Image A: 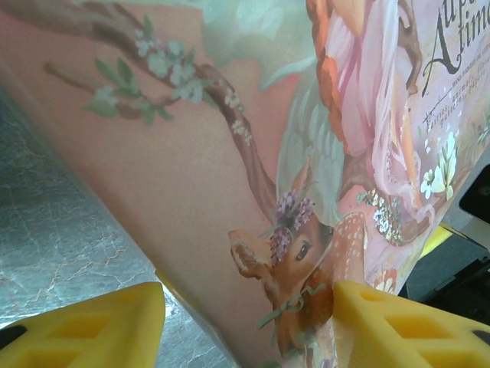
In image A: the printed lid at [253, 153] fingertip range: 5.0cm
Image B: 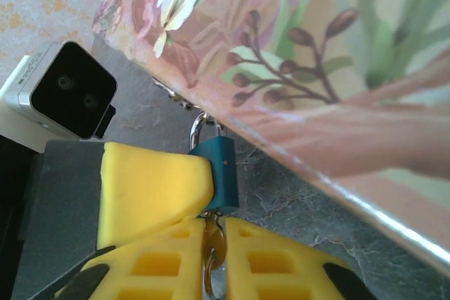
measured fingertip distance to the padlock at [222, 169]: 2.0cm
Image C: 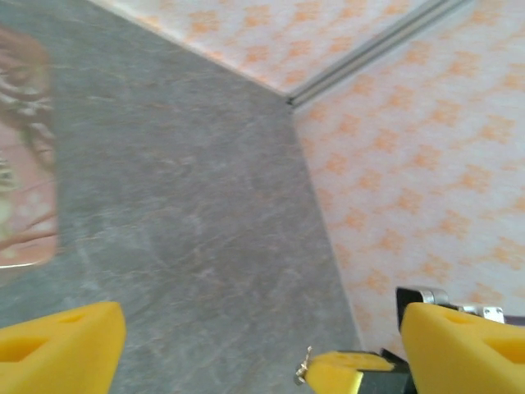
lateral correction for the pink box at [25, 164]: left
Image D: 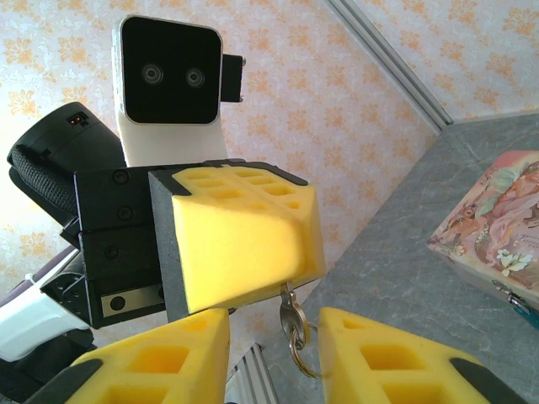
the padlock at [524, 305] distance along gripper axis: 18.6cm
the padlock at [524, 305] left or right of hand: right
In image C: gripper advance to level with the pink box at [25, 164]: 12.8cm
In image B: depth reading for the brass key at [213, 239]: 8.6cm
